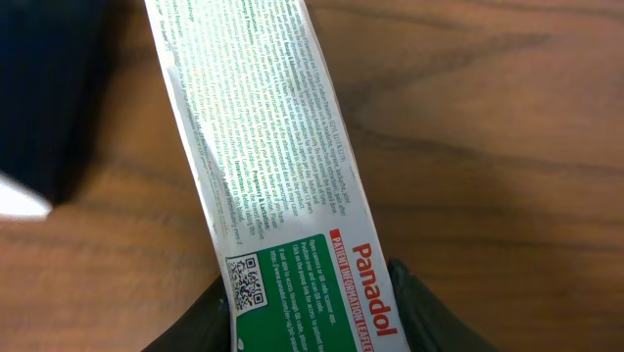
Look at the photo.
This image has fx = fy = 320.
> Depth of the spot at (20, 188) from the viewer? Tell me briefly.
Estimated at 8.7 centimetres.
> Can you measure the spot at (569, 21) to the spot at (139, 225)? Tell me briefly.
roughly 19.5 centimetres
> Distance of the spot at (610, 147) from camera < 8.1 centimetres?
No.
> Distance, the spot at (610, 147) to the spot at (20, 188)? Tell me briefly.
Around 20.4 centimetres.
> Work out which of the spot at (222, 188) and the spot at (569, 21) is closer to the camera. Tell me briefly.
The spot at (222, 188) is nearer.
